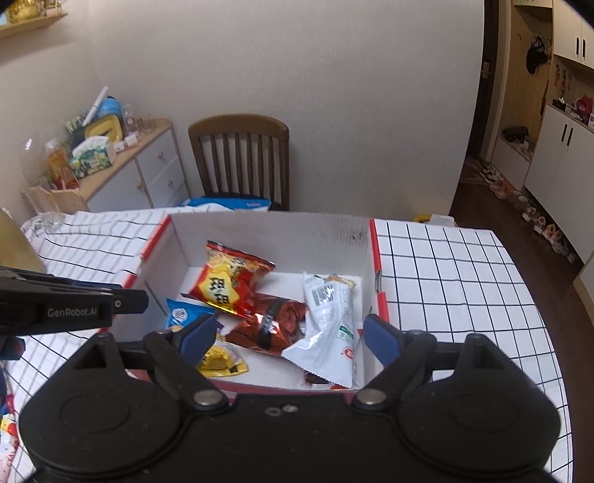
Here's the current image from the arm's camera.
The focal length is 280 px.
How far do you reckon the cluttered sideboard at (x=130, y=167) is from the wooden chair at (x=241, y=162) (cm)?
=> About 48 cm apart.
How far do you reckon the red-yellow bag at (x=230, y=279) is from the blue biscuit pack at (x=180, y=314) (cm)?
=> About 8 cm apart.
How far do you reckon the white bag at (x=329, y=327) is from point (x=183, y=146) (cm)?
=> About 112 cm apart.
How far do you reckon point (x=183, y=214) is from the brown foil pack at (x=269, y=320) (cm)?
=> About 19 cm apart.
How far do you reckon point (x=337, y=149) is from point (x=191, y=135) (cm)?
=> About 61 cm apart.
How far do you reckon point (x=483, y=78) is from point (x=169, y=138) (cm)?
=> About 284 cm apart.
